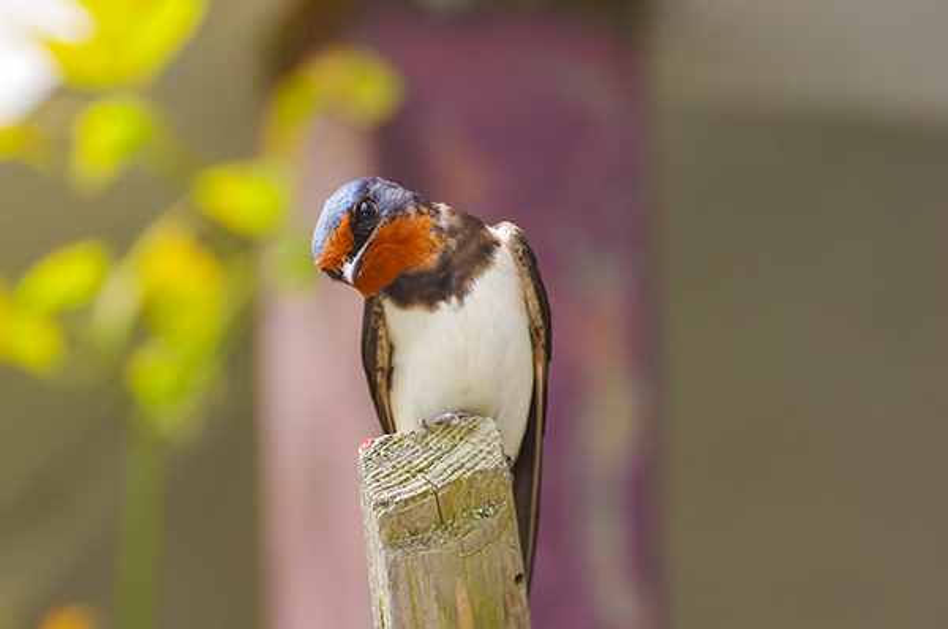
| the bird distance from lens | 42.7 centimetres |
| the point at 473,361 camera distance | 43.3 centimetres |
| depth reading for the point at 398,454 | 39.4 centimetres |
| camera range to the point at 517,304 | 44.0 centimetres |
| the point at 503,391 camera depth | 43.4 centimetres |
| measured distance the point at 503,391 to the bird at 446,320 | 2.9 centimetres |
